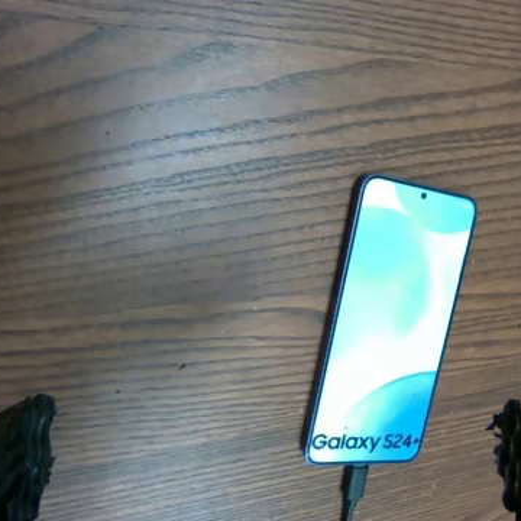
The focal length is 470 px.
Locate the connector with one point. (353, 491)
